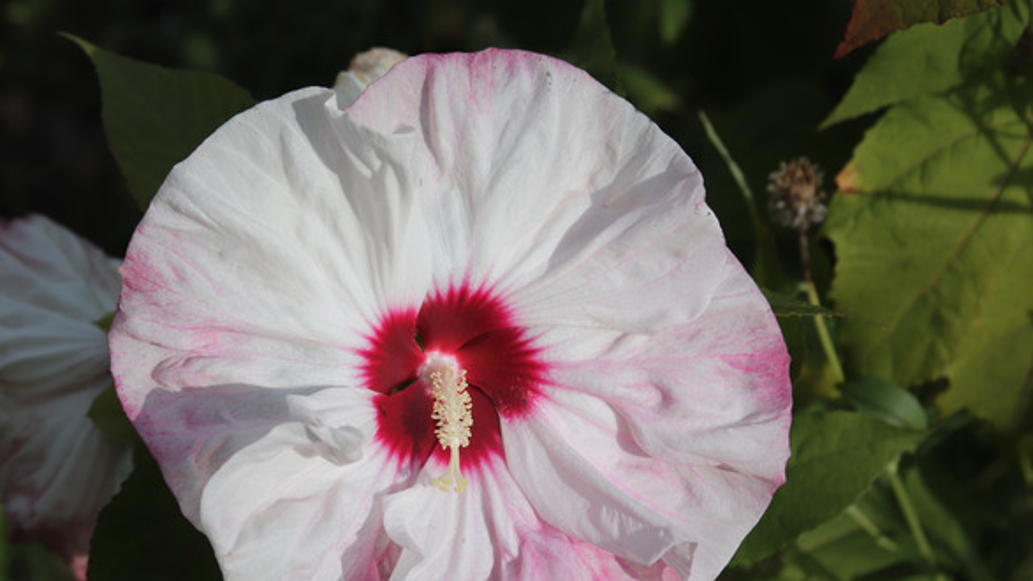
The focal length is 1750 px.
[request] Find the distance between the pink-streaked petal seen at (549, 185) and the camera.
(1) 393.1 centimetres
(2) 93.9 centimetres
(3) 192.1 centimetres
(4) 45.9 centimetres
[reply] 4
[request] Tell me the distance from the viewpoint to the sunlit leaf seen at (942, 55).
(1) 54.0 centimetres
(2) 108.8 centimetres
(3) 219.1 centimetres
(4) 441.3 centimetres
[reply] 1
[request] When you look at this photo, can you tell me which of the two, the spot at pixel (270, 139) or the spot at pixel (71, 310), is positioned farther away from the camera that took it?
(1) the spot at pixel (71, 310)
(2) the spot at pixel (270, 139)
[reply] 1
